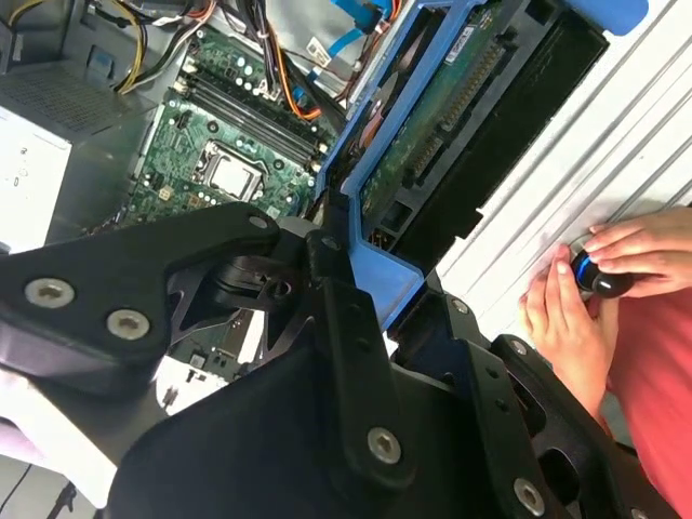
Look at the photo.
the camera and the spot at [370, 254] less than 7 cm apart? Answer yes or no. no
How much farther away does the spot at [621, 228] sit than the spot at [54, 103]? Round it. 12 cm
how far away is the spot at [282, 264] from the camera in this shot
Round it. 12 cm
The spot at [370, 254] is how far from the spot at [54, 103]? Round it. 34 cm
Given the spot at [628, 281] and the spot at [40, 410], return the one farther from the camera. the spot at [628, 281]
